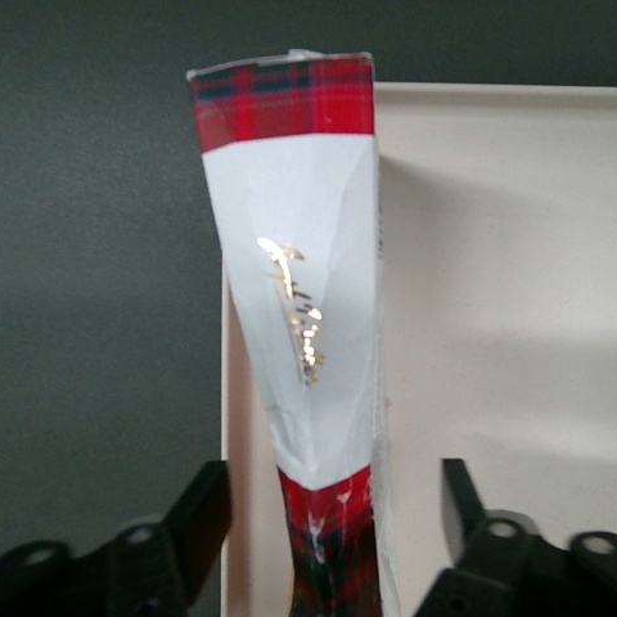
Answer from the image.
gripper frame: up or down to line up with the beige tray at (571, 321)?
You'd move up.
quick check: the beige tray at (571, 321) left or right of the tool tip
Right, judging by the image.
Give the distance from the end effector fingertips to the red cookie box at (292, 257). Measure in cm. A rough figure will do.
Around 9 centimetres, I'd say.
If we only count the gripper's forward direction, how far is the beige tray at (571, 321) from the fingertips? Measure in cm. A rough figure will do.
Approximately 5 centimetres.
